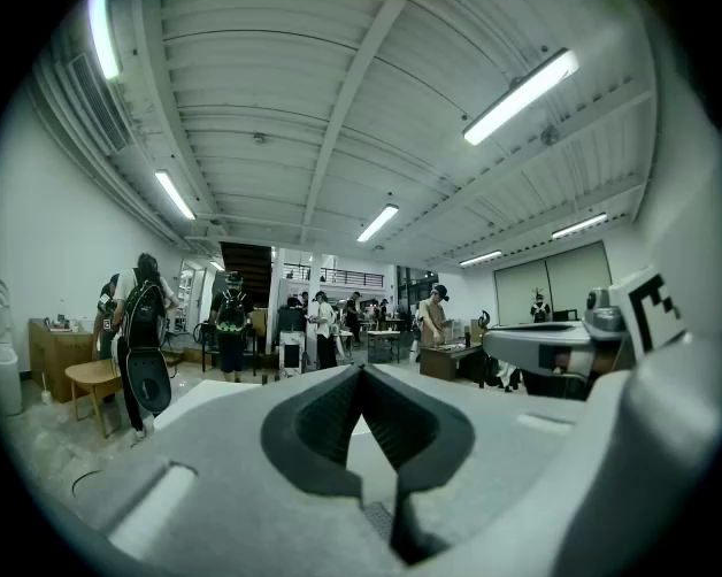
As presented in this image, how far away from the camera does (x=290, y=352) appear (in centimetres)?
280.0

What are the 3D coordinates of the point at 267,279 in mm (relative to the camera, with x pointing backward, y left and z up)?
(-4188, 2439, 213)

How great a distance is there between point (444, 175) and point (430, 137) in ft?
1.944

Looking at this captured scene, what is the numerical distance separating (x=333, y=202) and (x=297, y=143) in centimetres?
108.2

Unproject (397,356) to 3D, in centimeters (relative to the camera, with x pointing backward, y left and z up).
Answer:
(-397.4, -86.6, -165.3)

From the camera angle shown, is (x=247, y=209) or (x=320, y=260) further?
(x=320, y=260)

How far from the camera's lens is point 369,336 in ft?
12.721

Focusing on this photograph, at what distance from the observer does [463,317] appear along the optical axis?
16.864 ft

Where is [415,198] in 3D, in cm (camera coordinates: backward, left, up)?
(-225.1, -78.8, 130.1)

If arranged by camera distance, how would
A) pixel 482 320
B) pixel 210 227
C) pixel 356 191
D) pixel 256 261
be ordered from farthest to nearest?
pixel 256 261, pixel 210 227, pixel 356 191, pixel 482 320

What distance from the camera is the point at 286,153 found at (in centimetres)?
149.2

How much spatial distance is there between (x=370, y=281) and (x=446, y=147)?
13.799ft

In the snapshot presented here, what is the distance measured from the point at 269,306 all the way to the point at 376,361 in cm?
266.4

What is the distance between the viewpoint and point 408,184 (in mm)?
1986

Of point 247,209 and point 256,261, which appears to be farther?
point 256,261

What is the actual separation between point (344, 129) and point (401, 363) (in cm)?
421.7

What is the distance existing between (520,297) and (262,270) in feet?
23.730

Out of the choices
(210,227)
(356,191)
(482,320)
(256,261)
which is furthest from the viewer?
(256,261)

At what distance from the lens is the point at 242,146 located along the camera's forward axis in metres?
1.291

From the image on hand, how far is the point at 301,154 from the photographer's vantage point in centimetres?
153.1

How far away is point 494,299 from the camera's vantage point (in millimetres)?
4526

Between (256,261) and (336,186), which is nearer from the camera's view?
(336,186)

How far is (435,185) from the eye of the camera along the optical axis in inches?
76.99
